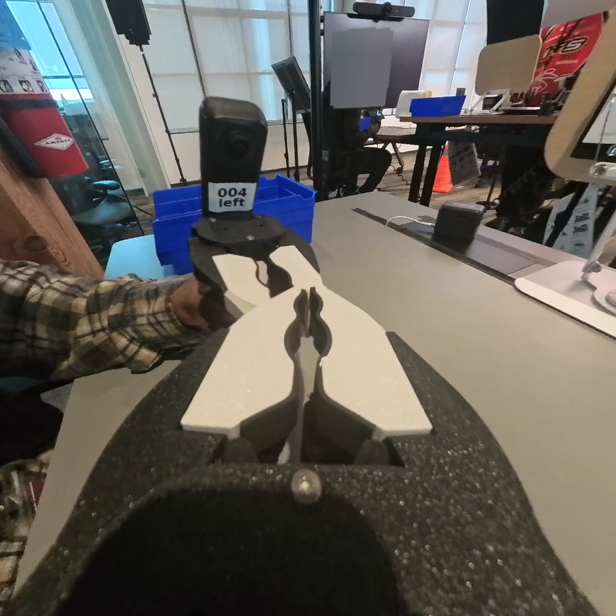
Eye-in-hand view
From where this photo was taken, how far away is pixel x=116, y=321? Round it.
10 inches.
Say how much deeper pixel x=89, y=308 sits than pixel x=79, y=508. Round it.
9 inches.
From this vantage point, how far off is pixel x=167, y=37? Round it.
140 inches.
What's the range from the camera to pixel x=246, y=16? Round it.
148 inches.
